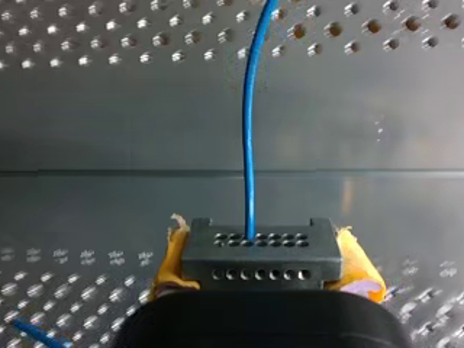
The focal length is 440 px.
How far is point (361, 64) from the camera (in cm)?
24.0
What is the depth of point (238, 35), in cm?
25.0
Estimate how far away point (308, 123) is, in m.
0.25
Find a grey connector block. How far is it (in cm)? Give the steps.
Location: (289, 260)
Endpoints: (183, 254), (340, 254)
Apparent size = 340 − 183 = 157 px
Actual size ≈ 4.1 cm
Depth = focal length × actual size / apparent size = 440 × 4.1 / 157 = 11.5 cm
